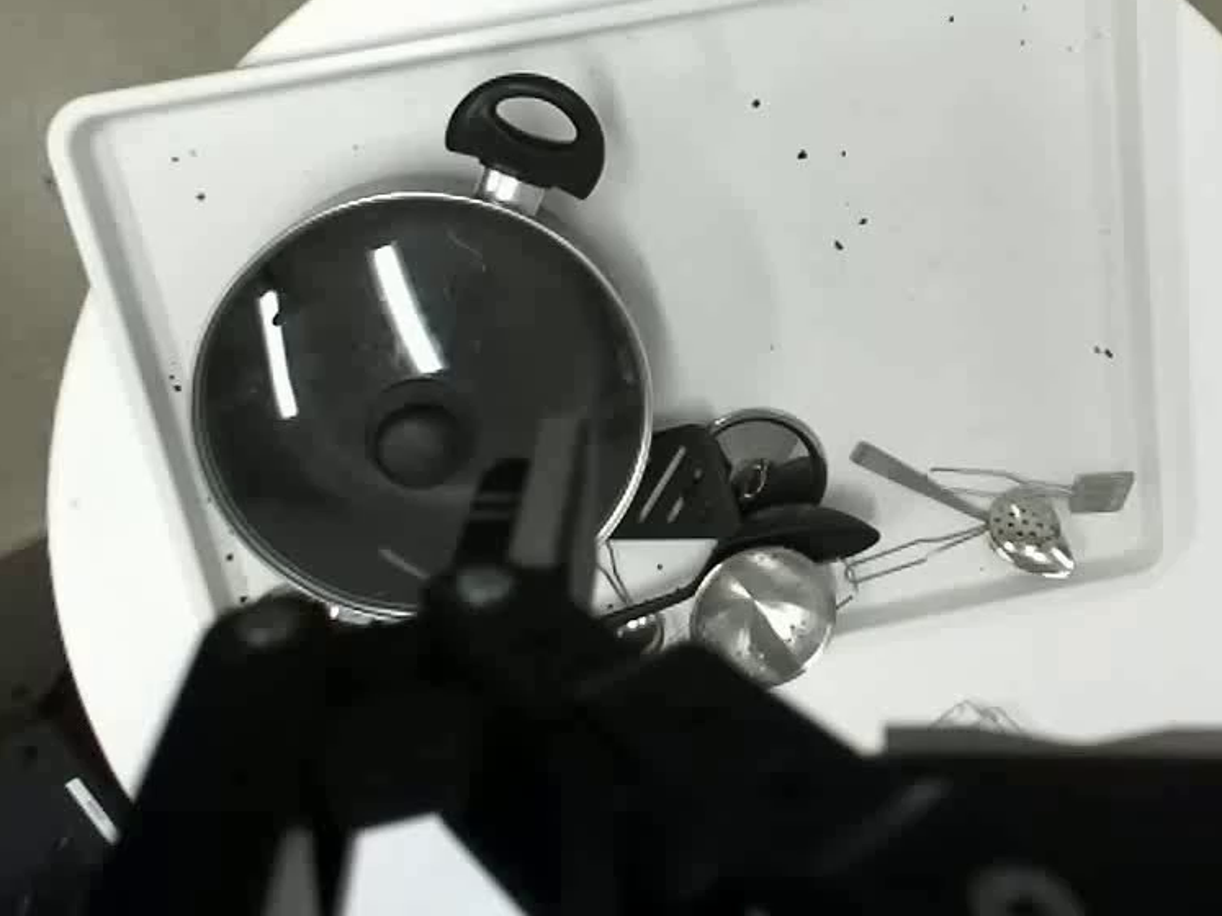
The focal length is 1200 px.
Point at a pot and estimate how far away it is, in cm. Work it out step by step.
Position in the image: (419, 329)
Opposite edges: (198, 450), (608, 281)
Apparent size = sqrt((608 - 198)^2 + (450 - 281)^2) = 443 px
Actual size: about 25.1 cm
Distance from the camera = focal length * actual size / apparent size = 1200 * 25.1 / 443 = 68.0 cm
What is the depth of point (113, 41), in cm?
142.1
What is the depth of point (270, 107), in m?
0.726
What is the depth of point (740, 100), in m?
0.728
